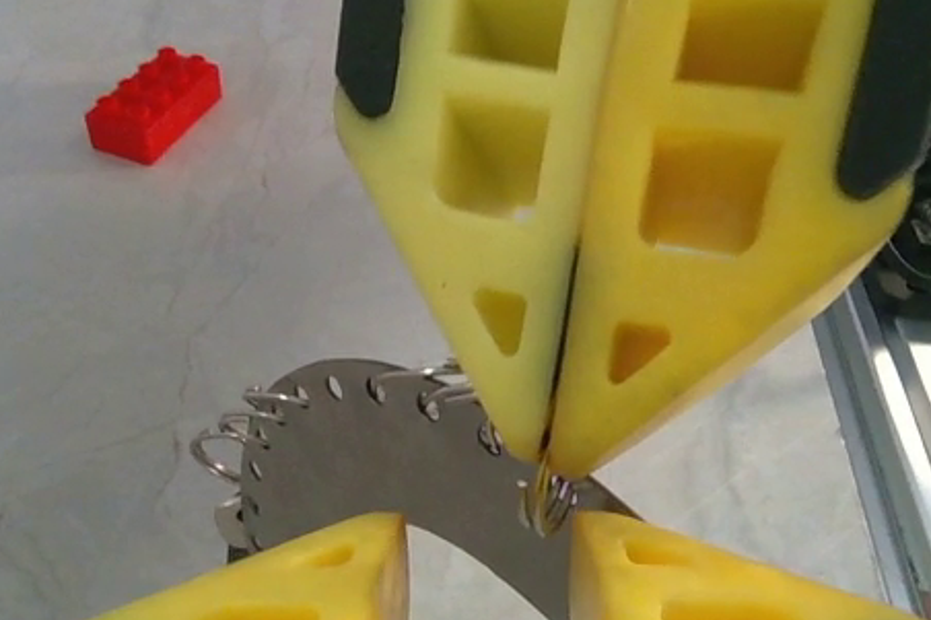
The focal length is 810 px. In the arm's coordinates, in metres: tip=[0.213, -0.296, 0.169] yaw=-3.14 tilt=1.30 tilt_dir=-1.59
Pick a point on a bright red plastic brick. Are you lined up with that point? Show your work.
Bright red plastic brick: at (153, 108)
Going straight down, the gripper lands at: (489, 559)
Error right in the image ~ -0.141 m
Error up in the image ~ 0.273 m
Image right, in the arm's axes = (cos(yaw), sin(yaw)) = (cos(-3.14), sin(-3.14)) = (-1.000, -0.002)
Image up, in the arm's axes = (-sin(yaw), cos(yaw)) = (0.002, -1.000)
Move = error right * image right + error up * image up = -0.141 * (-1.000, -0.002) + 0.273 * (0.002, -1.000) = (0.142, -0.273) m
Goal = tip + move = (0.213, -0.296) + (0.142, -0.273) = (0.355, -0.569) m
Distance to move = sqrt(0.142**2 + (-0.273)**2) = 0.308 m
Lined up (within 0.02 m)? 0.308 >= 0.02, so no
